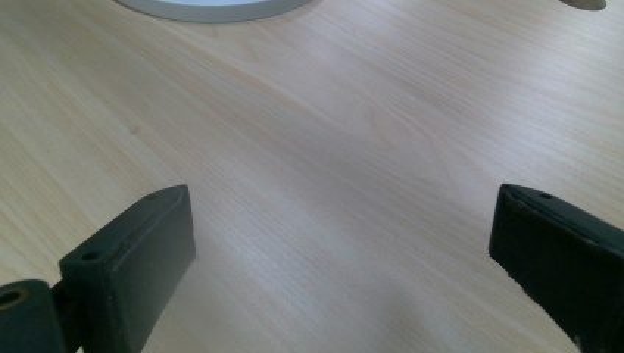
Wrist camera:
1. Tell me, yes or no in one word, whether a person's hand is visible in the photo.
No
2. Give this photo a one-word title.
Tabletop
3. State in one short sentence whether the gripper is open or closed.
The gripper is open.
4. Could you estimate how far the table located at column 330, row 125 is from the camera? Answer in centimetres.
18.1
